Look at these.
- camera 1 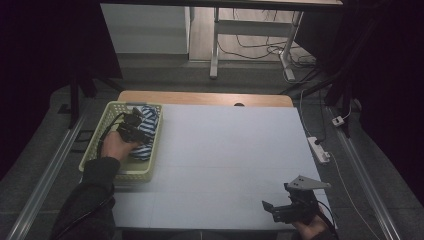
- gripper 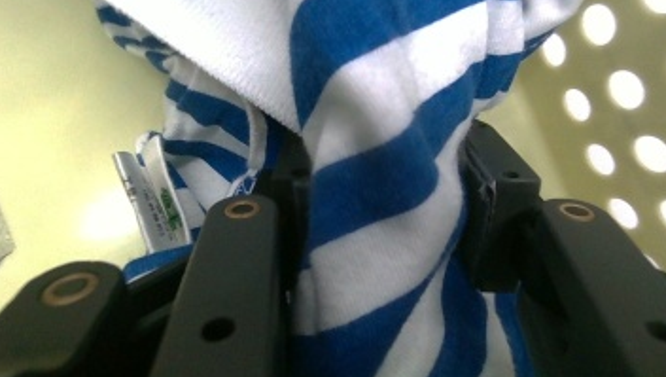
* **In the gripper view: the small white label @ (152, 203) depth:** 109 mm.
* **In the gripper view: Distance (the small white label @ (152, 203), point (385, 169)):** 70 mm.
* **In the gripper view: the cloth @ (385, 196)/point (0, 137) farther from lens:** Point (0, 137).
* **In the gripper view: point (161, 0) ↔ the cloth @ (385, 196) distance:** 59 mm.
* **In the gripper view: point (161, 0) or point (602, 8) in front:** Point (161, 0).
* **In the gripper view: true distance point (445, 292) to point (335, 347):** 28 mm.
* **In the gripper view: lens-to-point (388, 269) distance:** 69 mm.
